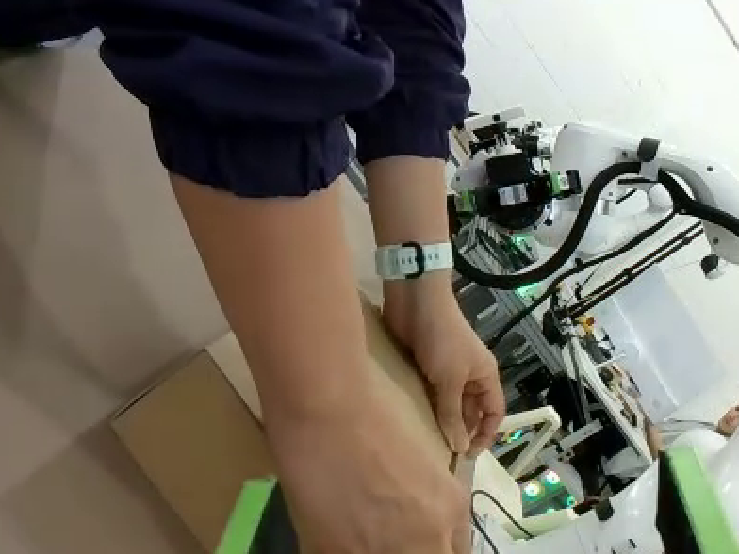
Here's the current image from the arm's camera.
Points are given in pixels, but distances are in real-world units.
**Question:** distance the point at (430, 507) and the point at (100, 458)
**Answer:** approx 7.0 inches

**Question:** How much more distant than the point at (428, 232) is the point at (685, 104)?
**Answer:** Approximately 122.7 inches.

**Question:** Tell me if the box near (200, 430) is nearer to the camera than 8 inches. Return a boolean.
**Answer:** False

